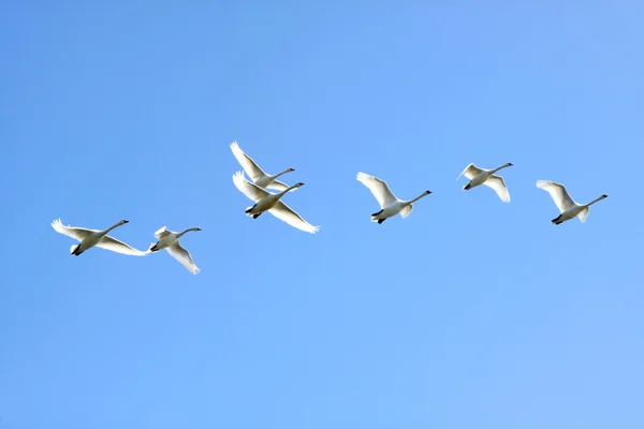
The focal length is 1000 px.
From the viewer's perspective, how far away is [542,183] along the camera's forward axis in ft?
198

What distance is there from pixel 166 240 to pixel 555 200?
23.7 metres

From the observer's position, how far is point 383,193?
56.6 meters

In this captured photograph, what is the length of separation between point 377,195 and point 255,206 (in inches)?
278

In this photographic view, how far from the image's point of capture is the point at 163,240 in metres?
55.1

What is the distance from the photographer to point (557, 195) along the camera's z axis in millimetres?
60906

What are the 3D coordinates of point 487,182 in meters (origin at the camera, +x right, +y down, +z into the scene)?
(10.14, -1.94, 61.16)

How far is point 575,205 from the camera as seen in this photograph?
200 ft

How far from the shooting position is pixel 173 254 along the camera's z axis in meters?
56.6

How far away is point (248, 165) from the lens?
59.0m

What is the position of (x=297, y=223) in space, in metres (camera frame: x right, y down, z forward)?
(-1.40, 0.53, 57.81)

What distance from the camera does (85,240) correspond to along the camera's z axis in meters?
52.3

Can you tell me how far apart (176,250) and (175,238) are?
971mm

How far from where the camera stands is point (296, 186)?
58344mm

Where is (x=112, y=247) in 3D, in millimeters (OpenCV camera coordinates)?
(-11310, 1765, 53906)
